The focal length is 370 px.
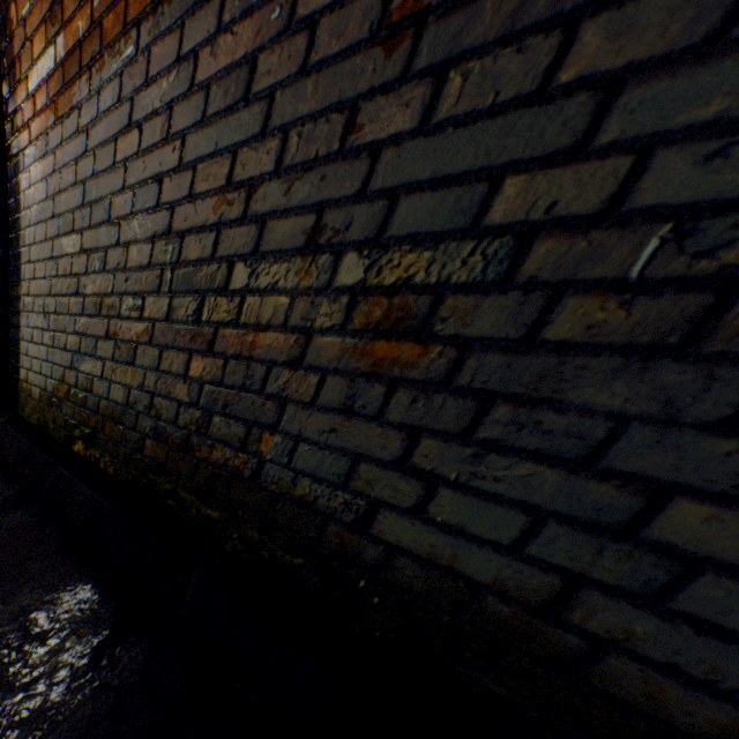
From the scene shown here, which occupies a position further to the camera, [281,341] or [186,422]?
[186,422]

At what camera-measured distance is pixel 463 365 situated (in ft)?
1.97

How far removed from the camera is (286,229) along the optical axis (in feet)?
2.62

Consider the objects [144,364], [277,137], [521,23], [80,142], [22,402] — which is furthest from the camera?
[22,402]

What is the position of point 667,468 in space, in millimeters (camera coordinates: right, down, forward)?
(372, 123, 461)

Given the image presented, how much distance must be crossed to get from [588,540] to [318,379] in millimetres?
547

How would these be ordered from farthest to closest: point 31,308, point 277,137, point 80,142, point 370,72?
point 31,308
point 80,142
point 277,137
point 370,72

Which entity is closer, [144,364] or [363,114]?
[363,114]

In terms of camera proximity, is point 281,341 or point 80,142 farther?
point 80,142

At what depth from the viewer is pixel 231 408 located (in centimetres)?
100

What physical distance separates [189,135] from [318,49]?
0.46 metres

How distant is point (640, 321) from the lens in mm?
460

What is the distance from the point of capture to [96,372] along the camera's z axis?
1.53 m

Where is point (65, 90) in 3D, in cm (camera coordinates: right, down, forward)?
(-112, -103, 136)

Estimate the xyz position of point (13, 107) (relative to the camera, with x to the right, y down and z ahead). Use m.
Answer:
(-1.64, -1.21, 1.71)

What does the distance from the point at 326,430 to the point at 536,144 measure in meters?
0.62

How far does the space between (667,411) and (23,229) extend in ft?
8.75

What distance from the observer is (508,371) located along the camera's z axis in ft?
1.84

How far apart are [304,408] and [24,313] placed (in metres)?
2.18

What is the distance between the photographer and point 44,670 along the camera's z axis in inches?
39.8

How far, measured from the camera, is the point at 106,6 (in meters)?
1.10

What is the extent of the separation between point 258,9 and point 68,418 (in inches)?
74.7

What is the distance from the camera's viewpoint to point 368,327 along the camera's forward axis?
0.70 meters
